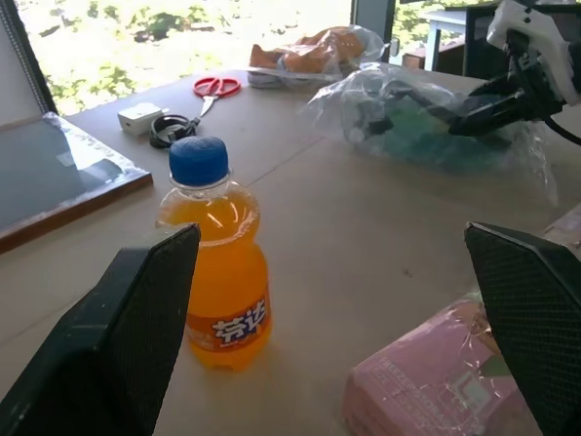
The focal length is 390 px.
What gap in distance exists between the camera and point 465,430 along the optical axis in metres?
0.165

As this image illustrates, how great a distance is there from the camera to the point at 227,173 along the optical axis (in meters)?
0.193

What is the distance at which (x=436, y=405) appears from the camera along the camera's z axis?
6.86 inches

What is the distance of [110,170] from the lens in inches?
16.45

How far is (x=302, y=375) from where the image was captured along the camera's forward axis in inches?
9.26

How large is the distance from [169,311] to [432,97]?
41.3 cm

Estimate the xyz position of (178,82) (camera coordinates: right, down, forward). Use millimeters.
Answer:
(-205, -249, 704)

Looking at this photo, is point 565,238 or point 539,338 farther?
point 565,238

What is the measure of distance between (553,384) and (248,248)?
155 millimetres

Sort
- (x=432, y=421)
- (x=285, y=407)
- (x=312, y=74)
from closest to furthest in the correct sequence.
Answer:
1. (x=432, y=421)
2. (x=285, y=407)
3. (x=312, y=74)

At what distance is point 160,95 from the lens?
0.645m

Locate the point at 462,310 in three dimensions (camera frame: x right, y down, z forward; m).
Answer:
(0.098, 0.053, 0.217)

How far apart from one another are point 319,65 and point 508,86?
1.059ft

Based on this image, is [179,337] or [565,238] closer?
[179,337]

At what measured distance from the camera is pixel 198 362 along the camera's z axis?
24.4 cm

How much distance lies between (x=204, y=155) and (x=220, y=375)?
0.138 meters

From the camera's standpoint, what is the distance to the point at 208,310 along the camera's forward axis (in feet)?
0.694

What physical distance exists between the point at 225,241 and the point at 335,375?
0.112 m

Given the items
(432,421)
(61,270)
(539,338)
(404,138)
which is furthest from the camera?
(404,138)

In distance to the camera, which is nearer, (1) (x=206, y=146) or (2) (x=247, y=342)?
(1) (x=206, y=146)

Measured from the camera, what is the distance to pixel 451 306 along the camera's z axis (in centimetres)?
22.1

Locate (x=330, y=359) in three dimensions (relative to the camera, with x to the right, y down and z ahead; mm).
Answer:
(26, 90, 244)
